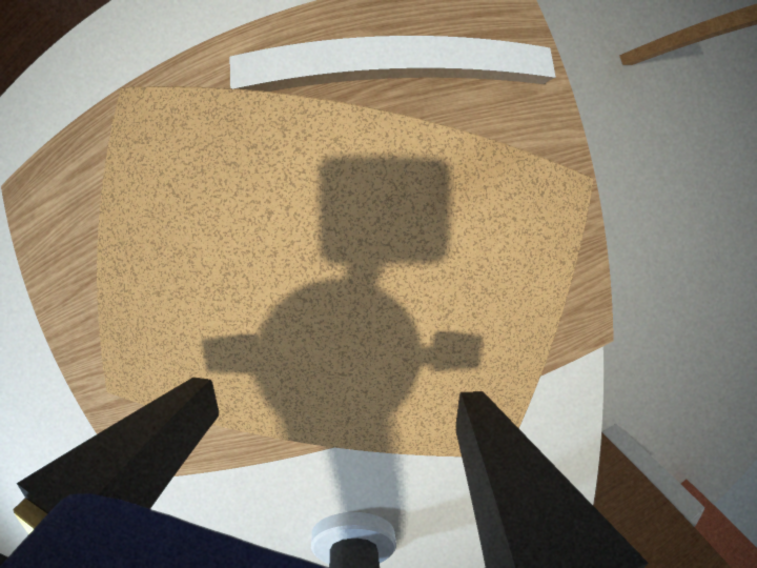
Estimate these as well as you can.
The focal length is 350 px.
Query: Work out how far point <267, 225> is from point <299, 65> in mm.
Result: 120
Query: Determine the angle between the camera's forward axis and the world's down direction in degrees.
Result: 14
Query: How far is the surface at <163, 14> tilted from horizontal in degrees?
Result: 0
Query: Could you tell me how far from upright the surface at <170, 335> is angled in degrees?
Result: 90
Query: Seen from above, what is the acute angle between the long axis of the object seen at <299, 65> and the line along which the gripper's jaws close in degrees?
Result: 6
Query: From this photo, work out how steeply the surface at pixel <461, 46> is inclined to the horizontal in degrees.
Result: 0
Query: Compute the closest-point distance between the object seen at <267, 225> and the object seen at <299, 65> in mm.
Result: 19
